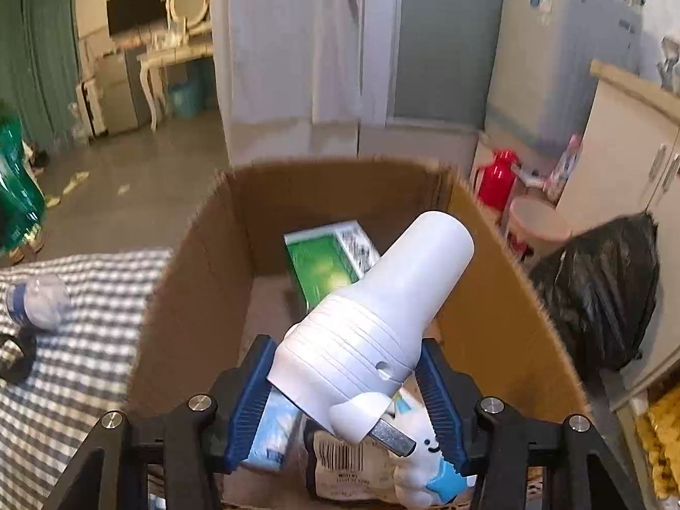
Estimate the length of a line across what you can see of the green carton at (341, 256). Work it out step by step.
Real size ≈ 7.8 cm
Opposite edges: (294, 274), (373, 245)
Apparent size = √((373 - 294)² + (274 - 245)²) = 84 px
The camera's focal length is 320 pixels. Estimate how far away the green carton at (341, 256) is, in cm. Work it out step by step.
Distance from the camera = focal length · real size / apparent size = 320 · 7.8 / 84 = 29.7 cm
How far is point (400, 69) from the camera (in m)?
1.18
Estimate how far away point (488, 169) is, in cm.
102.3
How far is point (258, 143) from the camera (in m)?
1.33
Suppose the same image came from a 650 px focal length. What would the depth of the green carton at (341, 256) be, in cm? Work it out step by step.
Distance from the camera = focal length · real size / apparent size = 650 · 7.8 / 84 = 60.4 cm
